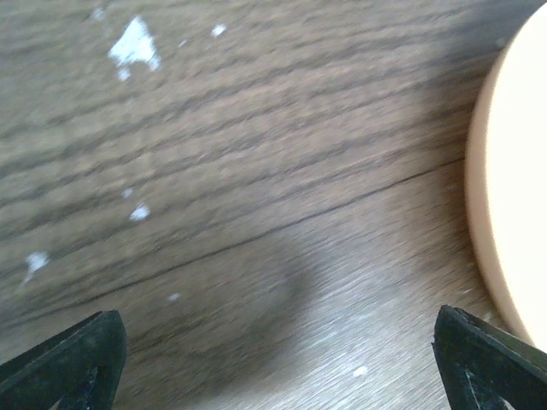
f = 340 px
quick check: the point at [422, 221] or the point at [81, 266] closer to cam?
The point at [81, 266].
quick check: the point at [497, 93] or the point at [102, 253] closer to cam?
The point at [102, 253].
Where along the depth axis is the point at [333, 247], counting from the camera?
5.2 in.
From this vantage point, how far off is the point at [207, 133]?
4.8 in.
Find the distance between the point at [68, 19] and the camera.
4.3 in.
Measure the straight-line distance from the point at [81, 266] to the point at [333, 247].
3.5 in.
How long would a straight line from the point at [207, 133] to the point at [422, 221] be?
3.9 in.
